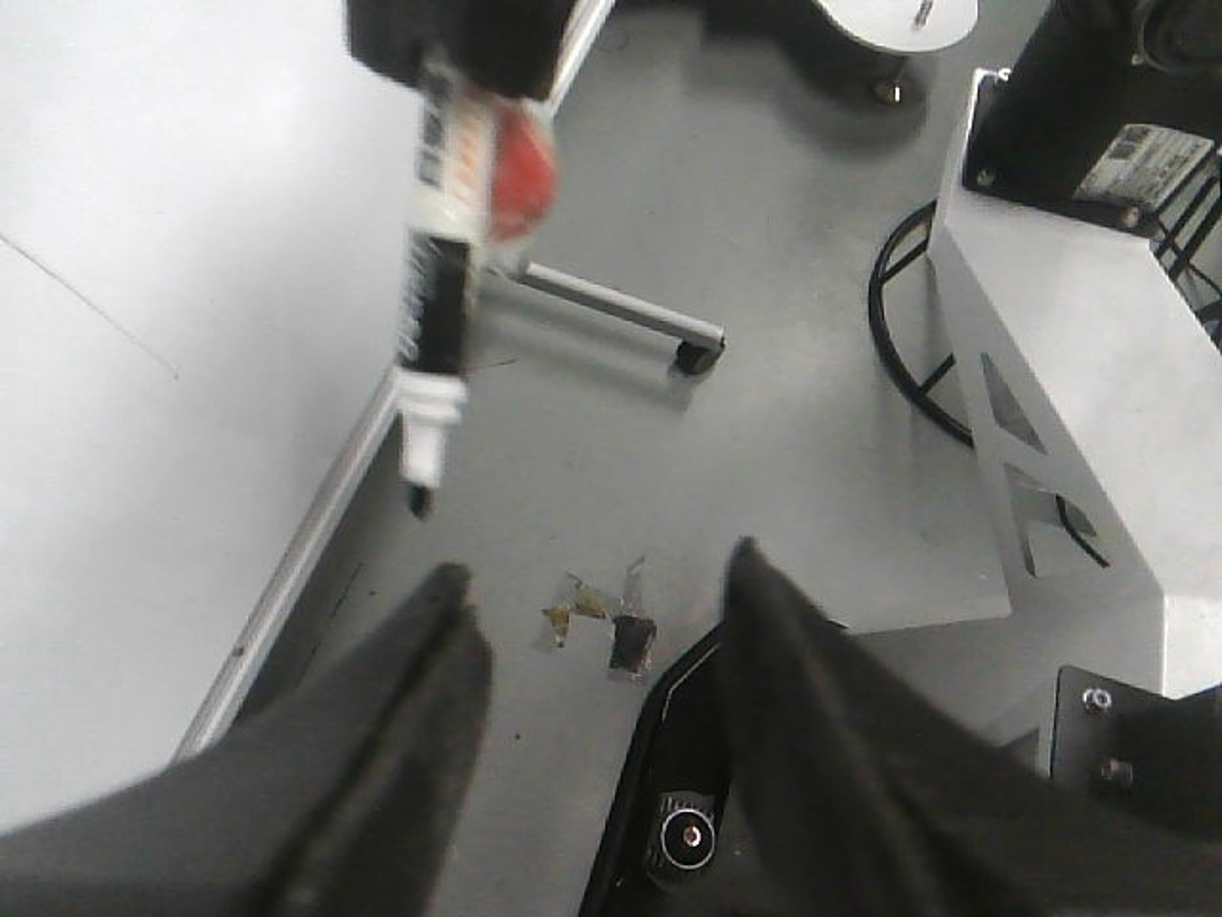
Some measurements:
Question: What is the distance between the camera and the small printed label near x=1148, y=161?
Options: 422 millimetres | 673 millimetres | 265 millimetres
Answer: 422 millimetres

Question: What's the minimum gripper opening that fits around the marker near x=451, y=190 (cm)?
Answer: 1.5 centimetres

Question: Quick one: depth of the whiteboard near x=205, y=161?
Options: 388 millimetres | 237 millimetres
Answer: 388 millimetres

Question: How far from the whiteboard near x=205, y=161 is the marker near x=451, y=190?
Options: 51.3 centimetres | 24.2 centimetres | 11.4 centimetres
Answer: 24.2 centimetres

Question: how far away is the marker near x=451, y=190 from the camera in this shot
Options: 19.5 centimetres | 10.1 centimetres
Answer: 19.5 centimetres

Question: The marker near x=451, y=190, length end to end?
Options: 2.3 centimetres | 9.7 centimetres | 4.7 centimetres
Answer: 9.7 centimetres

